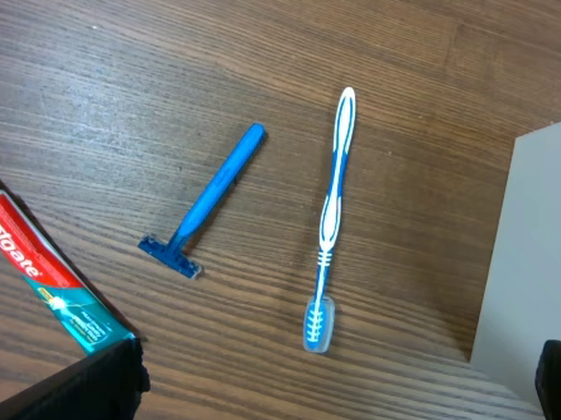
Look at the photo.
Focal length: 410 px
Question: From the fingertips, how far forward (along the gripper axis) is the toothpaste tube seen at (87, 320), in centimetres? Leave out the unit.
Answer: 12.7

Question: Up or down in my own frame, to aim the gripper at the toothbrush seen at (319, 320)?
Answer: down

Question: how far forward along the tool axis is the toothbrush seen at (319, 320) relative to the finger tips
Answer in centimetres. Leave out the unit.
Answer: 14.3

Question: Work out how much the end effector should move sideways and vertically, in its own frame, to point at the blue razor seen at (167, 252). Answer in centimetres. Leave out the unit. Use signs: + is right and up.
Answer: (-11.3, -6.5)

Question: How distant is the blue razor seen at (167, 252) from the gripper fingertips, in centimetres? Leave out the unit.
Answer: 20.3

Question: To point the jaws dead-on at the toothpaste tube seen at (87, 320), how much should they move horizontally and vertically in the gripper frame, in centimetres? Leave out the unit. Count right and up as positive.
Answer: (-15.8, -9.8)

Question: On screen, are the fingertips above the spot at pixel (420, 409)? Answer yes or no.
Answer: Yes.

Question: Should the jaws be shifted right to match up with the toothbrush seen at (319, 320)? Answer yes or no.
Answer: No.

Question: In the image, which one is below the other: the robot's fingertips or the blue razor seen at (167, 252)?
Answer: The robot's fingertips.

